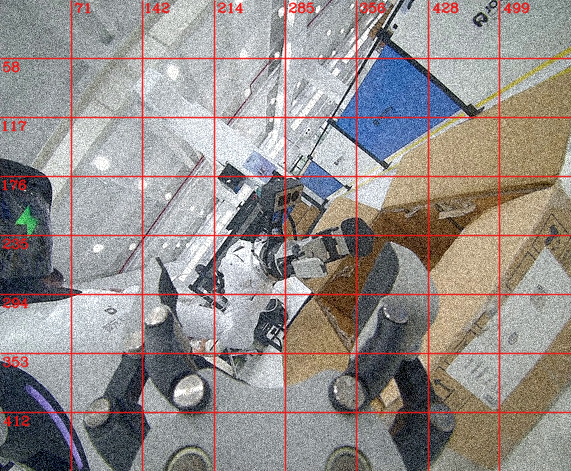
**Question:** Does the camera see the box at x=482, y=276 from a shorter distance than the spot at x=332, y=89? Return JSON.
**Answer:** {"result": true}

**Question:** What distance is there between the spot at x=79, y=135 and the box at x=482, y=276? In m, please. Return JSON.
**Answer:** {"result_m": 4.62}

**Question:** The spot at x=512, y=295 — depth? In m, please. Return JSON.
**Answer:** {"result_m": 0.16}

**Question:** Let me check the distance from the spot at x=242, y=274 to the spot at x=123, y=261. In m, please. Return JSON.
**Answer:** {"result_m": 6.71}

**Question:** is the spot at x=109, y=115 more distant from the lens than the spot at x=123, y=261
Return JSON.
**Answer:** {"result": false}

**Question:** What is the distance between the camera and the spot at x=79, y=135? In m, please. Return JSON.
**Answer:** {"result_m": 3.10}

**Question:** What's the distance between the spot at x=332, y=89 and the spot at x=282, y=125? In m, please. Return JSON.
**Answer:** {"result_m": 1.61}

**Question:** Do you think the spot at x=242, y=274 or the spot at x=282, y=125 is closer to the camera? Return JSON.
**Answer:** {"result": "spot at x=242, y=274"}

